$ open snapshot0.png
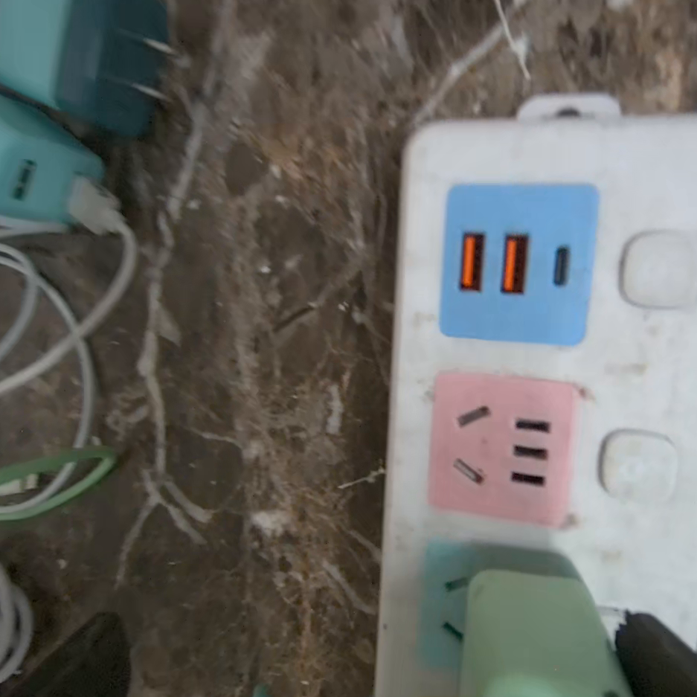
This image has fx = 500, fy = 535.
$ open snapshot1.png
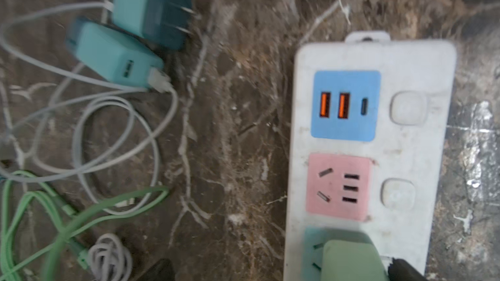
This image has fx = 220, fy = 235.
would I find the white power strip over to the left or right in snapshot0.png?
right
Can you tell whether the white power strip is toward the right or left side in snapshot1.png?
right
